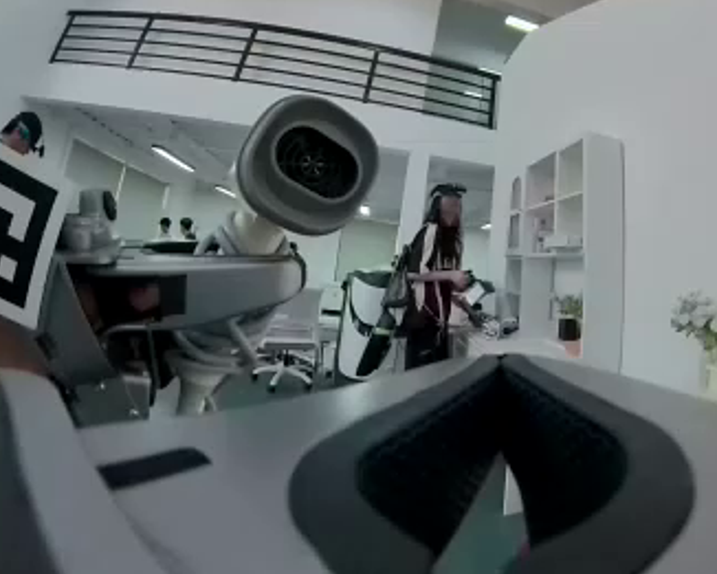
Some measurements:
3D dist point (271, 82) to point (460, 139): 2.21 metres
point (271, 82) depth: 3.41 metres
point (212, 97) camera depth: 3.36 metres
distance from camera to point (396, 113): 3.27 metres
